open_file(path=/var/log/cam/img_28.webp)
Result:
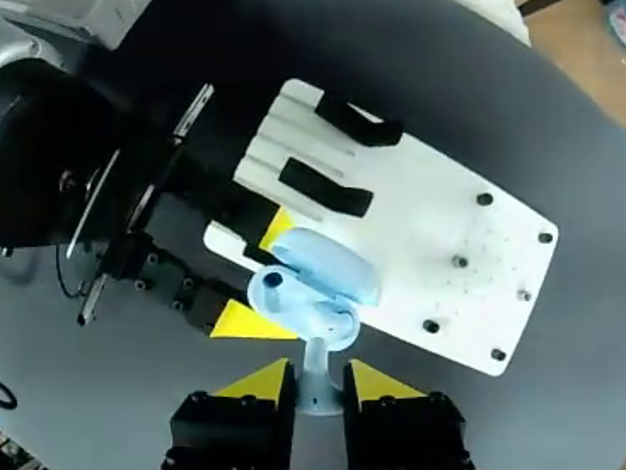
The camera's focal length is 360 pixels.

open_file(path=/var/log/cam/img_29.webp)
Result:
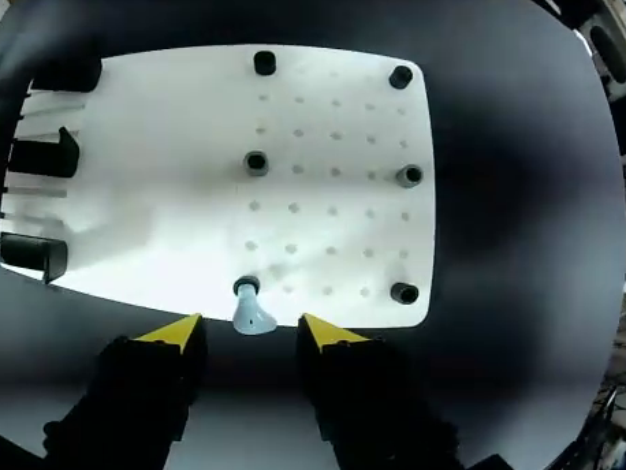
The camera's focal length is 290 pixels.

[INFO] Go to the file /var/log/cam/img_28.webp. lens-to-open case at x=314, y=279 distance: 14.4 cm.
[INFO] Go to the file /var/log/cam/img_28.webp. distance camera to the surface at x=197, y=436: 6.2 cm.
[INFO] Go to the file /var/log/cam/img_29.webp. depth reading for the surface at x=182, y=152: 13.9 cm.
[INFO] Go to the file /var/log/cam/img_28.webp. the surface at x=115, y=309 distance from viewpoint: 27.7 cm.
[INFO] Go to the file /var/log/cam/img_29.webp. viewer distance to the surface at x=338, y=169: 14.9 cm.
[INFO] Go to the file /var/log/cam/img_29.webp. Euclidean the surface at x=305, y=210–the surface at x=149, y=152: 9.2 cm.
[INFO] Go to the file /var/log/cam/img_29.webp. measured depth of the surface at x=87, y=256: 13.1 cm.
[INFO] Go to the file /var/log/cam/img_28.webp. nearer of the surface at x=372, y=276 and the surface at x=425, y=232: The surface at x=372, y=276.
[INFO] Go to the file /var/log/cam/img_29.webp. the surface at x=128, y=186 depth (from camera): 13.5 cm.
